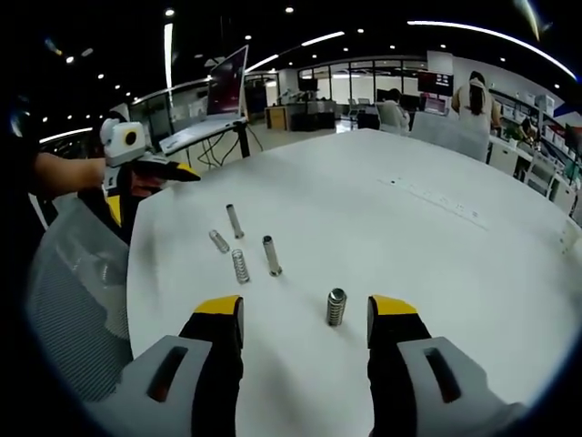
What's the spatial distance between pixel (257,160) and pixel (306,268) in meters? Tell me briefly. That's roughly 0.501 m.
Report the depth value at pixel (191,122). (Unit: meters) Tell me briefly. 4.545 m or so.
Which of pixel (257,160) and pixel (211,194) is at the front, depth-wise? Tell me briefly. Pixel (211,194), by the look of it.
Which has the larger distance to the camera, pixel (296,283) or pixel (218,77)? Tell me briefly. Pixel (218,77) is further.
For this image, determine the depth of pixel (305,354). (Unit: meters) Tell me briefly. Looks like 0.148 m.
From the camera, how far is pixel (306,268) in meters? Tell me briefly. The camera is 0.242 m from pixel (306,268).
